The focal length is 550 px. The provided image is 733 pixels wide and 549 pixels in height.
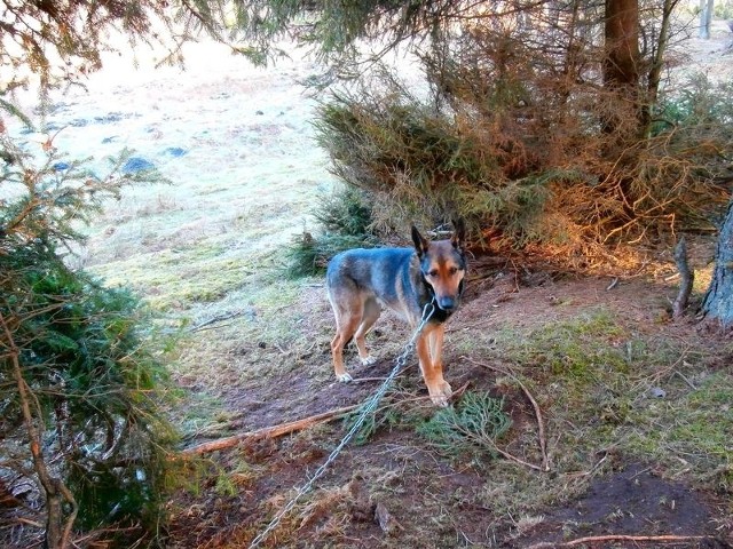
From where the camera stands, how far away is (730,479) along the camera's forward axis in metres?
3.07

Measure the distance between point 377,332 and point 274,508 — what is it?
3.32 meters

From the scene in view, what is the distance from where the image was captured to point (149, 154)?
21.0 metres

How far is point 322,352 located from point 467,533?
3.41 m

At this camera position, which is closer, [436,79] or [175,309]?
[436,79]

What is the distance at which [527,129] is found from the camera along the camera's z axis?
21.0ft

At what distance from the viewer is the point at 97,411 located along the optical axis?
10.3 feet

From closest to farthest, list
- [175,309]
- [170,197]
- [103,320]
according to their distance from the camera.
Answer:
[103,320], [175,309], [170,197]

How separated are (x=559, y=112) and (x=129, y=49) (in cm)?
460

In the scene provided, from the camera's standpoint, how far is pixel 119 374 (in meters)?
3.12

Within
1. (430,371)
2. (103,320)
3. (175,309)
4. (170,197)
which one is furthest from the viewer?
(170,197)

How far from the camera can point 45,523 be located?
278cm

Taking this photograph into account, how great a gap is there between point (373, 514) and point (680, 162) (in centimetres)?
555

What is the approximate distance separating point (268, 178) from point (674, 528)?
1763 cm

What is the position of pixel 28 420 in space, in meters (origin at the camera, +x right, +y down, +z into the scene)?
(-1.56, 0.68, 2.56)

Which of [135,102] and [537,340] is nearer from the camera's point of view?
[537,340]

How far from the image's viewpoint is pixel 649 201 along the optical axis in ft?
22.3

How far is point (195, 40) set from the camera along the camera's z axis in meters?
5.54

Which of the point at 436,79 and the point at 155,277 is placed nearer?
the point at 436,79

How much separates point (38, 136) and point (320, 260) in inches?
571

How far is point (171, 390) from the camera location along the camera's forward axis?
344 centimetres

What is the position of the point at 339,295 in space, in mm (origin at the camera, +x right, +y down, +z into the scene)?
(-271, 213, 5570)

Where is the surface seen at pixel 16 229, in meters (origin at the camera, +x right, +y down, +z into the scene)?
(-1.81, -0.23, 2.86)
